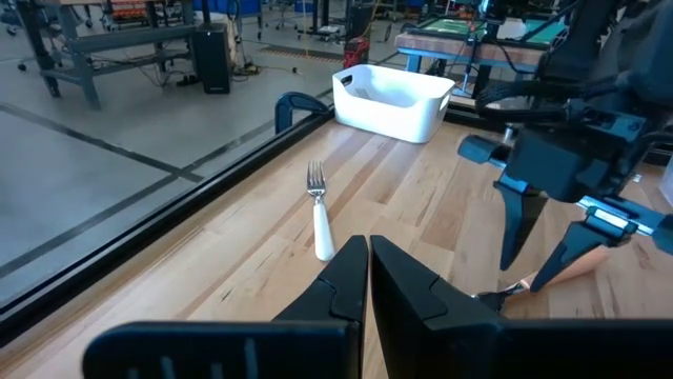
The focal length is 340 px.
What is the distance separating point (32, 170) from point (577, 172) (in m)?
2.84

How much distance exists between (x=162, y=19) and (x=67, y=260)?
4048 mm

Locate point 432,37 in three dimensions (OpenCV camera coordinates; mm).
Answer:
(436, -720, 1575)

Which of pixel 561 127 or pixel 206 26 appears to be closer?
pixel 561 127

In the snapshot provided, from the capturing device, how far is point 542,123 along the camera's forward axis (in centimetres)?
24.2

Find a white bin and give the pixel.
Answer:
(394, 100)

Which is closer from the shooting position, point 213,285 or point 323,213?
point 213,285

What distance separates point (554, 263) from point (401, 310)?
0.25 m

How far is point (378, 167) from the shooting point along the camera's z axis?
1.649 feet

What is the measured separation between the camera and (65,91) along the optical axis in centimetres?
334.8

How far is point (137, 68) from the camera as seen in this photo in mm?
3895

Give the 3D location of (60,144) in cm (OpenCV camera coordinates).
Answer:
(-201.1, -34.5, 243.6)

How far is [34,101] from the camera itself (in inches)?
120.82

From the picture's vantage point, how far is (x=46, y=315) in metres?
0.27

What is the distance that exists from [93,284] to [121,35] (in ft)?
12.21

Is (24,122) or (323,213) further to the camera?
(24,122)

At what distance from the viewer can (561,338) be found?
3.5 centimetres

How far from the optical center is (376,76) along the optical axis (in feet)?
2.27
